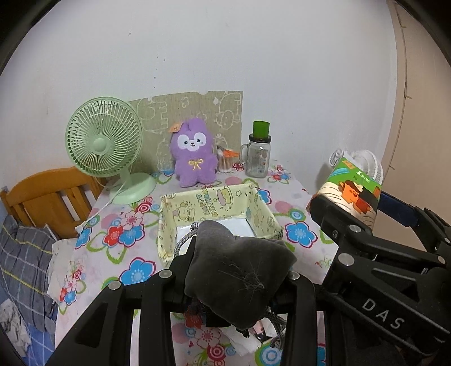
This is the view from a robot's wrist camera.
### Fingers open to 0.07 m. Is the purple plush rabbit @ x=194, y=153 narrow enough for them?
Nope

### Where the purple plush rabbit @ x=194, y=153 currently is, that's where the dark grey cloth @ x=237, y=267 should go; what's the move in the camera's left/right, up/down and forward/back directions? (in m) Round it. Positive means right and down and forward.
[-0.11, -0.16, +0.43]

